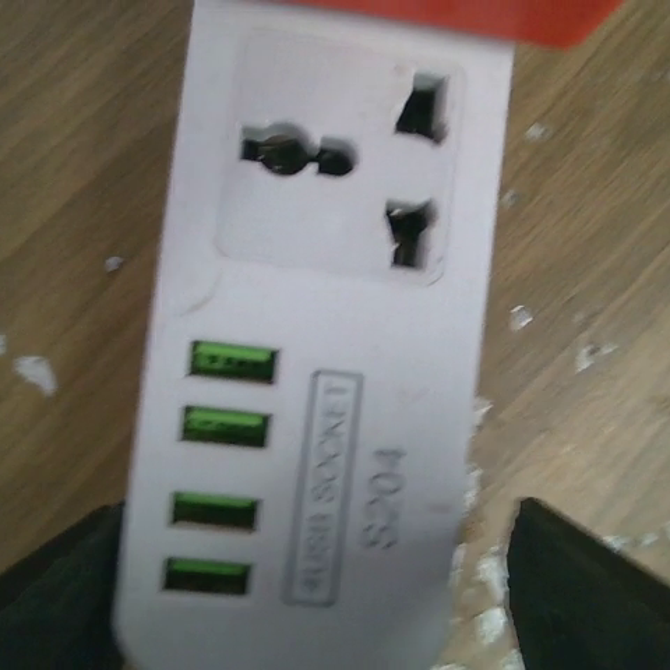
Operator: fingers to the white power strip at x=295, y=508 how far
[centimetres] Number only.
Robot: 1.9
